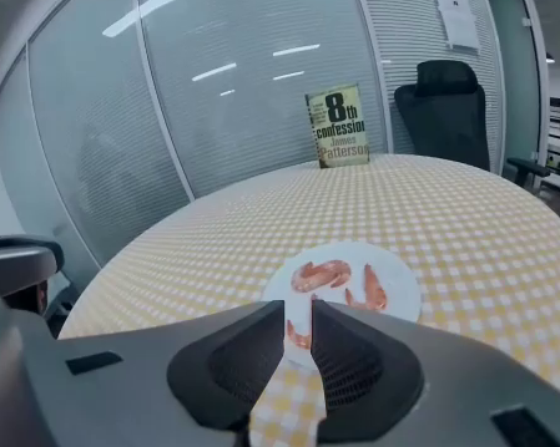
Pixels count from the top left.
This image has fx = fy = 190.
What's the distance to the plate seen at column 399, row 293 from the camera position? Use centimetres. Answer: 15.1 centimetres
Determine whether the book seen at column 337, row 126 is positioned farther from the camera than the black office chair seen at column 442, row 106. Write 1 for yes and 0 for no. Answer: 0
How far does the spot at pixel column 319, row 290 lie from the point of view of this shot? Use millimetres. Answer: 188 millimetres
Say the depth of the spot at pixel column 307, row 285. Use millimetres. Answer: 198 millimetres
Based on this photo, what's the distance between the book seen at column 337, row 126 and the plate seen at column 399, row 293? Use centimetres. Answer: 53.1 centimetres
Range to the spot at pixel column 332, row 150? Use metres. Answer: 0.575 metres
